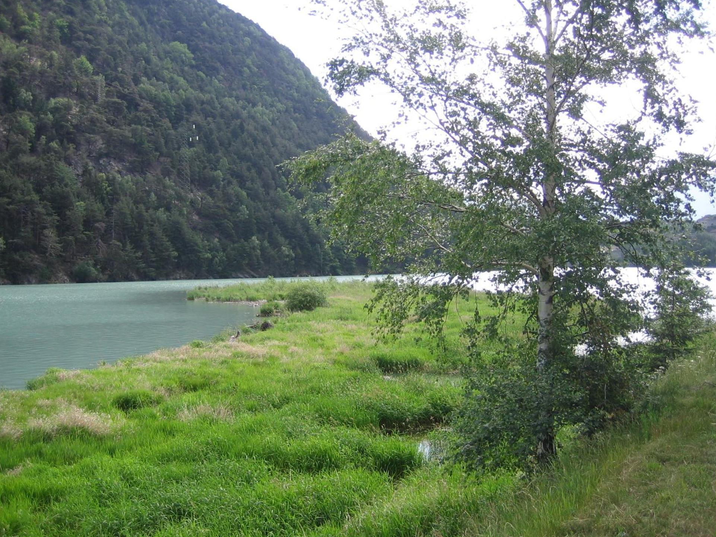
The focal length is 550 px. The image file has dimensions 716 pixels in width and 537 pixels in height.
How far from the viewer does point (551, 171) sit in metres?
6.79

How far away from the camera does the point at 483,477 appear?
23.3 feet

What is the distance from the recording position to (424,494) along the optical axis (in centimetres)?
681

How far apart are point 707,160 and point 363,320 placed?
20089mm

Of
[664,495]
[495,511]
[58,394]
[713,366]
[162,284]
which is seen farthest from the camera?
[162,284]

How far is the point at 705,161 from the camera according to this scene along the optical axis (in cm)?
670

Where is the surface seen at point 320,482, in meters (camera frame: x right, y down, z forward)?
(-0.52, 2.94, 7.54)

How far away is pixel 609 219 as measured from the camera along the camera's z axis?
23.1 feet

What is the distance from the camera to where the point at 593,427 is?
271 inches

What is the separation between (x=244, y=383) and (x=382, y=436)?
473 cm

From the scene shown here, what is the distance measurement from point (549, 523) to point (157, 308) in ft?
126

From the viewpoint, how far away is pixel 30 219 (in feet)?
261

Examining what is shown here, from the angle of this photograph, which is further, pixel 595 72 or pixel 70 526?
pixel 595 72

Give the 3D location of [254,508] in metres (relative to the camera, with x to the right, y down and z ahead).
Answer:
(-1.30, 3.02, 6.89)

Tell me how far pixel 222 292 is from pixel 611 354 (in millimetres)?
46685

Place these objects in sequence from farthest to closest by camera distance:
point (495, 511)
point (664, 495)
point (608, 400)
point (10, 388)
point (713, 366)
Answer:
point (10, 388) > point (713, 366) > point (608, 400) > point (495, 511) > point (664, 495)

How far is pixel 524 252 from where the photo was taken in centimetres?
664

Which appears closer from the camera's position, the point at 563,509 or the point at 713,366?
the point at 563,509

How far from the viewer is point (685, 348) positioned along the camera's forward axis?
1044 cm

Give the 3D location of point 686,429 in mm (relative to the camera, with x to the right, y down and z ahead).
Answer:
(3639, 1779, 6039)

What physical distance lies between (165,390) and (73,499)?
5542mm

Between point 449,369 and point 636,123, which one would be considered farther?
point 449,369

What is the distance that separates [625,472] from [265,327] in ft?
64.9
